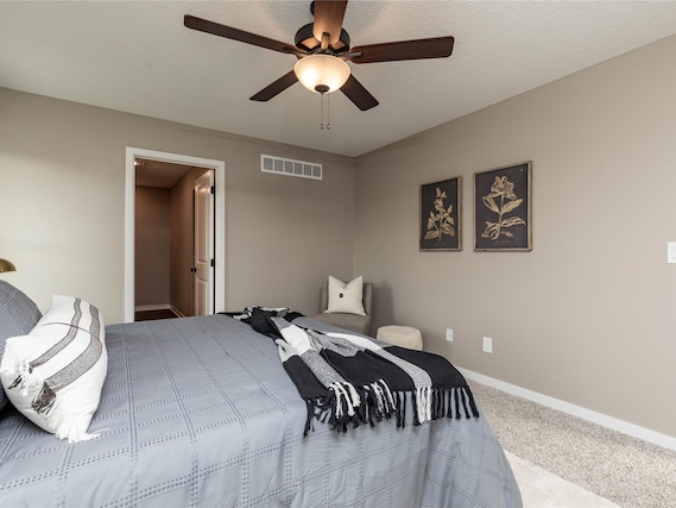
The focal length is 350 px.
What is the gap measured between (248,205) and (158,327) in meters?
2.01

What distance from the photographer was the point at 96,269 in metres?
3.13

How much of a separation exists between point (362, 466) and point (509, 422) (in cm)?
169

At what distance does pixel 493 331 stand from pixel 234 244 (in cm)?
275

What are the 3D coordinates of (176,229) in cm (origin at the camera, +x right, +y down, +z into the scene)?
(-301, -47, 641)

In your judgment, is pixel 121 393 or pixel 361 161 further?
pixel 361 161

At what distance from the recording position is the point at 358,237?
467 centimetres

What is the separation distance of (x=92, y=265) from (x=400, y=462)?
3.14 meters

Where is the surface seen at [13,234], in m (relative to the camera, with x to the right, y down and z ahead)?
(-2.64, -0.16, 2.80)

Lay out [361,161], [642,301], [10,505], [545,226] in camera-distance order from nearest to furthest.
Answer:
[10,505], [642,301], [545,226], [361,161]

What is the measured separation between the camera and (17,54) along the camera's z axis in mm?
2316

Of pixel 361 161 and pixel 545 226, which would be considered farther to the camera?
pixel 361 161

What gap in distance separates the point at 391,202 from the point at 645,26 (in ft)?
8.25

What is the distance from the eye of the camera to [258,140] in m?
3.97

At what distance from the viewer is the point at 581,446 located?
212 centimetres

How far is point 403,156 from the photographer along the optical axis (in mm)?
3977

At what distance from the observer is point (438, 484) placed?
1373 millimetres

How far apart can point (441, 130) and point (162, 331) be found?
3081 millimetres

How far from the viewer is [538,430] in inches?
91.0

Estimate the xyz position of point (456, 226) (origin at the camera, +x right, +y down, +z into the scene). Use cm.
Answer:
(115, -26, 334)

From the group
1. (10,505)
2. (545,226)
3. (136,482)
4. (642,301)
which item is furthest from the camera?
(545,226)

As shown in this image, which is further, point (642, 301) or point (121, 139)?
point (121, 139)

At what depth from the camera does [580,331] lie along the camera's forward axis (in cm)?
253
